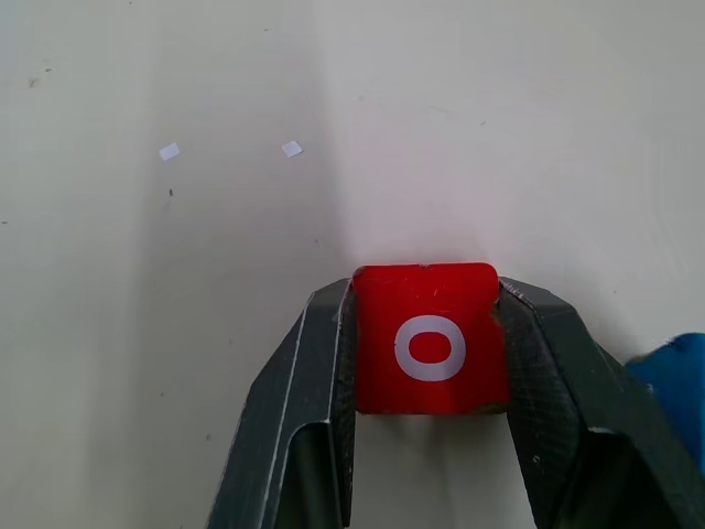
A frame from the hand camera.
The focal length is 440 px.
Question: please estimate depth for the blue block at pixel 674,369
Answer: 3.0 in

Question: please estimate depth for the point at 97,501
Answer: 3.8 in

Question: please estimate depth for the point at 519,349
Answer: 3.2 in

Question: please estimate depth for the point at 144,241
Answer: 4.7 in

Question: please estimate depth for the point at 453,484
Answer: 3.6 in

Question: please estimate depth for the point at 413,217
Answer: 4.6 in

